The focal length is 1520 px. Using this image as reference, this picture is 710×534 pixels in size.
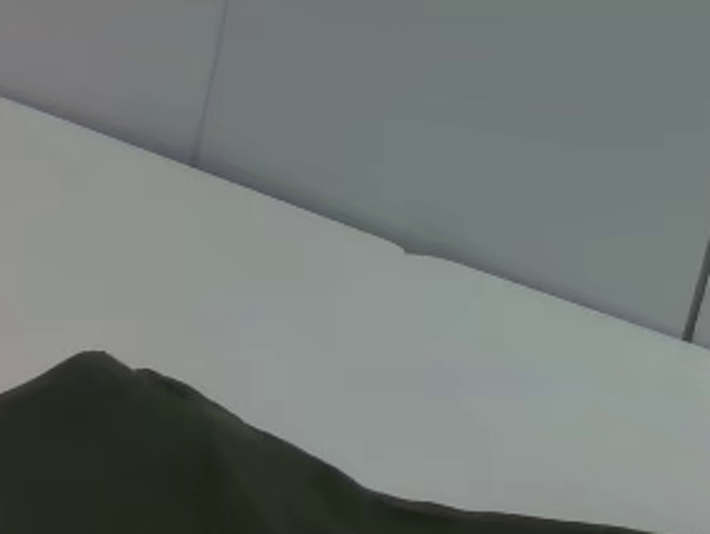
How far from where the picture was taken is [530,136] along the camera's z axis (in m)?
0.936

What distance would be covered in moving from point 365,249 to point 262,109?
0.152m

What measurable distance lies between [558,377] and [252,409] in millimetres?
204

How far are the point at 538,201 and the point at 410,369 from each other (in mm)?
249

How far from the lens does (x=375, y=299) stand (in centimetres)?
83.5

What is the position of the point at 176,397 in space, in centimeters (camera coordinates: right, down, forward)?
(-5.5, 4.1, 48.3)

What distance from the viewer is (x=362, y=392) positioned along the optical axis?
2.216ft

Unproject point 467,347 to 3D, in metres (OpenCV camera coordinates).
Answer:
(0.058, 0.041, 0.781)

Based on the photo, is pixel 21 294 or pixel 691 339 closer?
pixel 21 294

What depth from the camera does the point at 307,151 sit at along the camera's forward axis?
1022 mm

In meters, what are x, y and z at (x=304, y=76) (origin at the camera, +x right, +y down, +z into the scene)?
(-0.034, -0.128, 1.016)

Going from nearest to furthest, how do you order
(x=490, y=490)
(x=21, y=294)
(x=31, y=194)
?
(x=490, y=490)
(x=21, y=294)
(x=31, y=194)

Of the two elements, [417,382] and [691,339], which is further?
[691,339]

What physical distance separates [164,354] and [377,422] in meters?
0.099

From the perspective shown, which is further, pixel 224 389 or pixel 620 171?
pixel 620 171

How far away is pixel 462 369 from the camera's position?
739 millimetres

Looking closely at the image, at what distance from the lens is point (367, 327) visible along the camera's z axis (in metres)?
0.776

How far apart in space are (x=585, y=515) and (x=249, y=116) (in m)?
0.523

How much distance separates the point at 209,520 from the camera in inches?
18.59

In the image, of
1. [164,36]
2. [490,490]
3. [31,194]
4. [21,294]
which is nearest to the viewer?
[490,490]

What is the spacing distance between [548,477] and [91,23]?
0.611 metres

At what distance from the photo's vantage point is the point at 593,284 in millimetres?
923

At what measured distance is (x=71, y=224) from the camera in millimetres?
844
